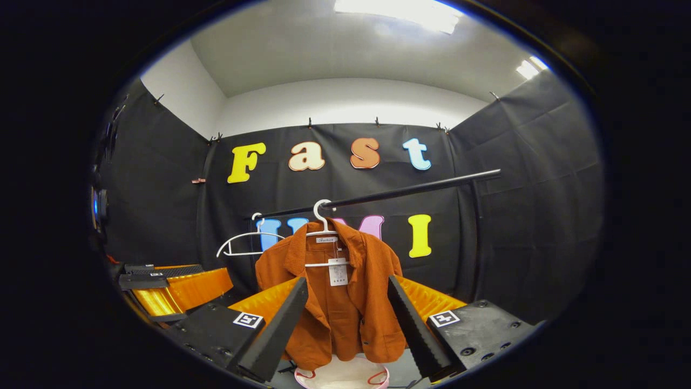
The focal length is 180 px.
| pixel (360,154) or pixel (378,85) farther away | pixel (378,85) |
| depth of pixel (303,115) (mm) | 1457 |
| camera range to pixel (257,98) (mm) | 1506 |
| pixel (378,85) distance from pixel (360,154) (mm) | 1432 |
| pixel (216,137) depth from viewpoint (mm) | 1009 |
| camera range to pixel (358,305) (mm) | 405 |
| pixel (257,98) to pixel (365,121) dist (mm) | 1412 |
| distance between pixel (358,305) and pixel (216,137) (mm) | 1532 |
